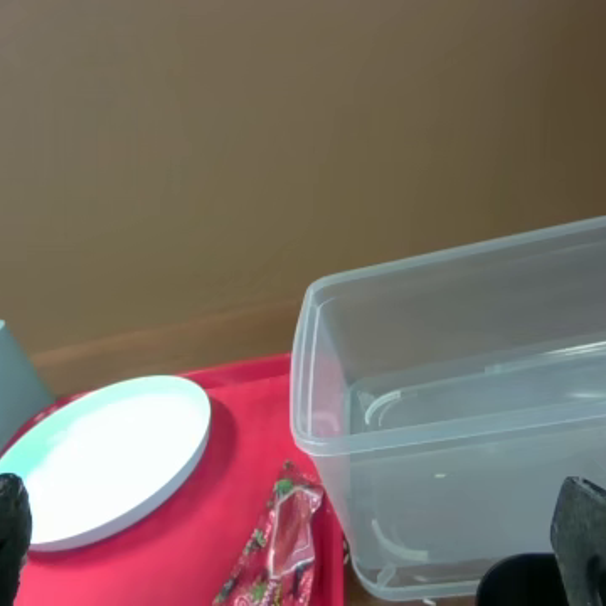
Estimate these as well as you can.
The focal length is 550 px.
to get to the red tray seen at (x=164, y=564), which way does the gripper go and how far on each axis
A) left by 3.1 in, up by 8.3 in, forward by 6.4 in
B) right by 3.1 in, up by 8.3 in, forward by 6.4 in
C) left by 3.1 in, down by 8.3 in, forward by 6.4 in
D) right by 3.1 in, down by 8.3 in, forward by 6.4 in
C
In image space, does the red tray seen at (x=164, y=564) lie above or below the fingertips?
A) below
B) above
A
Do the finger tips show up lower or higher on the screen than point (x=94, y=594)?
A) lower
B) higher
B
